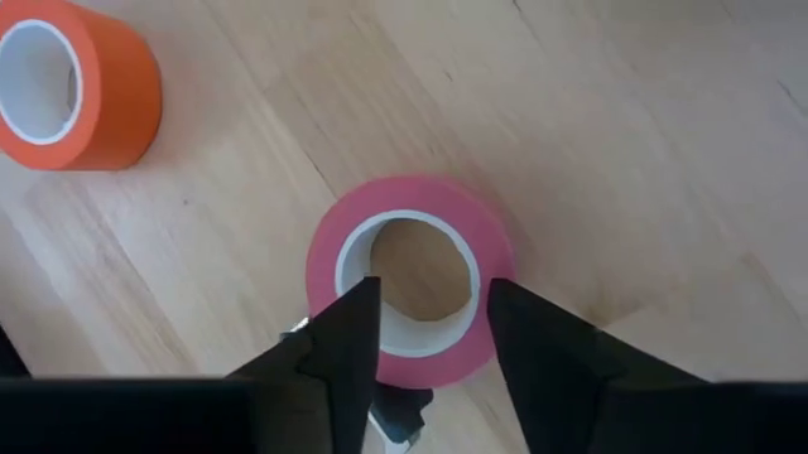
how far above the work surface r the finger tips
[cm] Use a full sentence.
The fingertips are 1.8 centimetres off the work surface.
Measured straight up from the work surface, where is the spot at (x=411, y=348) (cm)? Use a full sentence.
Measured up from the work surface, the spot at (x=411, y=348) is at 1.9 centimetres.
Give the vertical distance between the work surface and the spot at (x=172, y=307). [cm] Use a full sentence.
Relative to the work surface, the height of the spot at (x=172, y=307) is 0.0 centimetres.
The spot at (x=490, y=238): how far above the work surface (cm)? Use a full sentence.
The spot at (x=490, y=238) is 1.6 centimetres above the work surface.
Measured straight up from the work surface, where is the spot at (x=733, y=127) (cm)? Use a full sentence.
Relative to the work surface, the height of the spot at (x=733, y=127) is 0.0 centimetres.
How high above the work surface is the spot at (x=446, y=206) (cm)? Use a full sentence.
The spot at (x=446, y=206) is 1.7 centimetres above the work surface.
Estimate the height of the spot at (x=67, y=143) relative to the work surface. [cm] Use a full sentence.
Relative to the work surface, the height of the spot at (x=67, y=143) is 1.7 centimetres.
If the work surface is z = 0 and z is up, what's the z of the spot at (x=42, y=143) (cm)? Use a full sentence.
Measured up from the work surface, the spot at (x=42, y=143) is at 1.8 centimetres.
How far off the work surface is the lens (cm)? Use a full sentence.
The camera is 12.3 centimetres above the work surface.
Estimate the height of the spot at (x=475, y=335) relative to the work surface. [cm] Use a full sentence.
Relative to the work surface, the height of the spot at (x=475, y=335) is 1.9 centimetres.
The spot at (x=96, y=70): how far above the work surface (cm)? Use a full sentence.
Measured up from the work surface, the spot at (x=96, y=70) is at 1.6 centimetres.
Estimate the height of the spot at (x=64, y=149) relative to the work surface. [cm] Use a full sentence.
The spot at (x=64, y=149) is 1.7 centimetres above the work surface.
